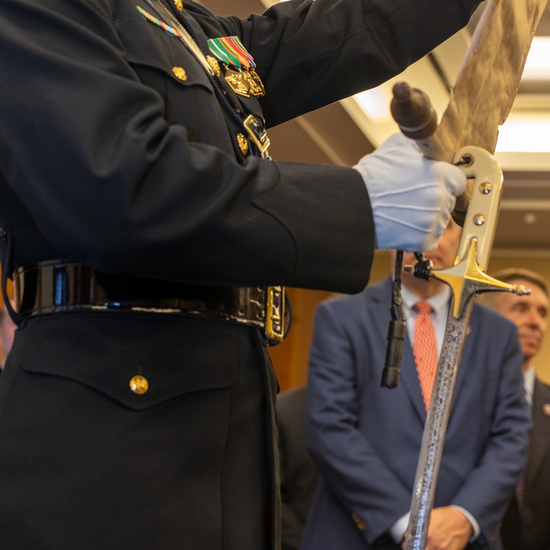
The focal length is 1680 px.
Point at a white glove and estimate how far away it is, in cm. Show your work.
Pixel: (408, 194)
Edges: (393, 134), (425, 249)
Span in the image = sqrt((425 - 393)**2 + (249 - 134)**2) = 119 px
Real span ~ 11.4 cm
Distance = focal length * real span / span in the image = 1680 * 11.4 / 119 = 160.9 cm
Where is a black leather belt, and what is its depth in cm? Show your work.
Pixel: (146, 297)
Edges: (13, 281), (288, 310)
Span in the image = sqrt((288 - 13)**2 + (310 - 281)**2) = 277 px
Real span ~ 27.5 cm
Distance = focal length * real span / span in the image = 1680 * 27.5 / 277 = 166.8 cm
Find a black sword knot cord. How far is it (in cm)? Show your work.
Pixel: (400, 320)
Edges: (386, 386), (414, 254)
Span in the image = sqrt((414 - 386)**2 + (386 - 254)**2) = 135 px
Real span ~ 13.8 cm
Distance = focal length * real span / span in the image = 1680 * 13.8 / 135 = 171.7 cm
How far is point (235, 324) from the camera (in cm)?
172.4
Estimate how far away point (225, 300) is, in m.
1.72
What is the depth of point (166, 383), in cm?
164.1
